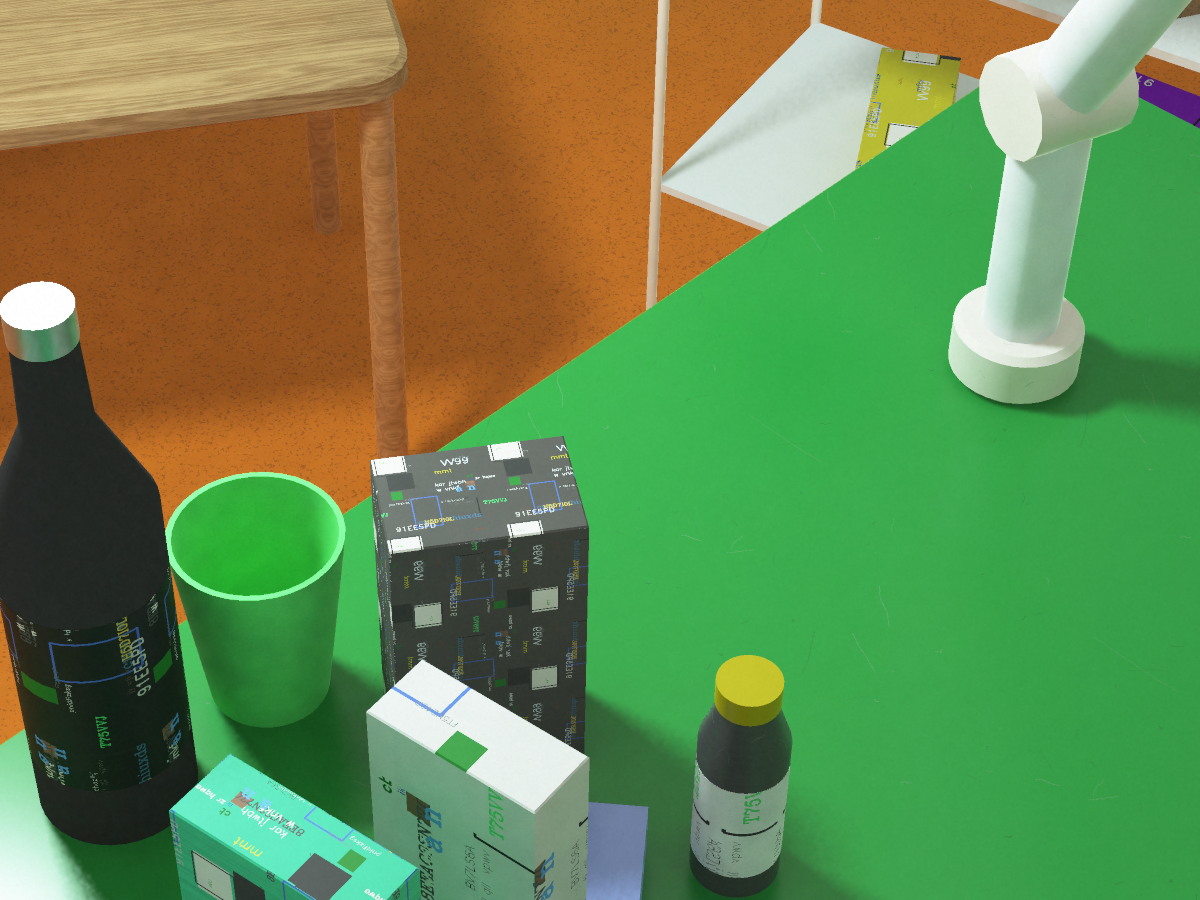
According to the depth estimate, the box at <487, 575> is 1.17 metres from the camera.
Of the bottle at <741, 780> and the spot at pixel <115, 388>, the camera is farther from the spot at pixel <115, 388>.
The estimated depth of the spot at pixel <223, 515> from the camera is 1.27 metres.
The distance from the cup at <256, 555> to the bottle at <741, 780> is 0.28 metres.
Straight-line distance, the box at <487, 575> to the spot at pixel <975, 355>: 0.40 metres.
